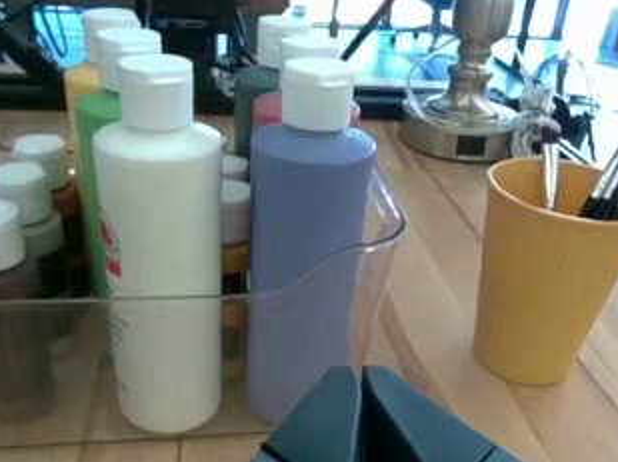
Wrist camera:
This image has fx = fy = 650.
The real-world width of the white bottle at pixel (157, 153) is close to 45mm.
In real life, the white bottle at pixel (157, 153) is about 162mm long.
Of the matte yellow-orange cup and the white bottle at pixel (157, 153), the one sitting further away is the matte yellow-orange cup.
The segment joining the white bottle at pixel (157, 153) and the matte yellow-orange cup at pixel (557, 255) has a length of 187mm.
